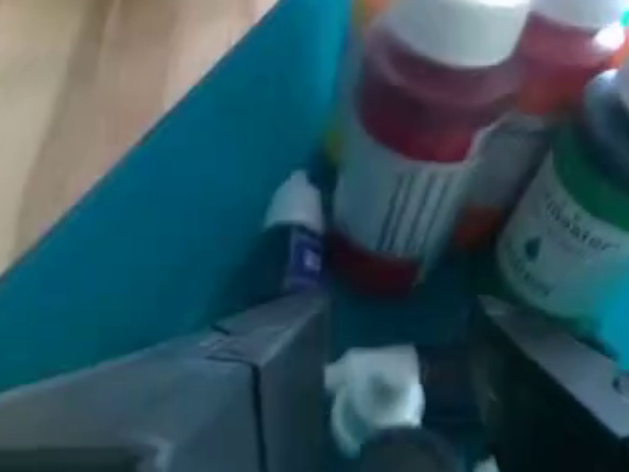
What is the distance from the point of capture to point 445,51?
0.381ft

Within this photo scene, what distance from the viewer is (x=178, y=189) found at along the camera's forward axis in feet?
0.436

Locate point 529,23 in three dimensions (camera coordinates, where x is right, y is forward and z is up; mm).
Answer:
(49, 135, 49)

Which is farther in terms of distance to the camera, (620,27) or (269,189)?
(269,189)

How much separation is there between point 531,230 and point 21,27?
20.2 centimetres

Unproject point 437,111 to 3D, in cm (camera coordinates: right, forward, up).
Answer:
(2.6, 12.5, 2.6)

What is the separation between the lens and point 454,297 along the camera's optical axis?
0.180 m

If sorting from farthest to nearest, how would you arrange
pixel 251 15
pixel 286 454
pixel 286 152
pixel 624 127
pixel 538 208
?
1. pixel 251 15
2. pixel 286 152
3. pixel 538 208
4. pixel 624 127
5. pixel 286 454

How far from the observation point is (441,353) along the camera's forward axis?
15.8cm

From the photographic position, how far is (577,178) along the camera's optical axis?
0.131m

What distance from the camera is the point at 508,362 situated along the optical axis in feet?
0.272

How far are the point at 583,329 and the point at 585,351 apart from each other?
0.089m

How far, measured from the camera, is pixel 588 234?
13.6 centimetres

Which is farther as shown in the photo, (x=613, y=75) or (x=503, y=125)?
(x=503, y=125)

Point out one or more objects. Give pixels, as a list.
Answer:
- white cap (370, 385)

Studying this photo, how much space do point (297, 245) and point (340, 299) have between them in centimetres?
2.5

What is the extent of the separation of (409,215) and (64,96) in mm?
136

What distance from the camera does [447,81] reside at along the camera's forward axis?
12.0cm
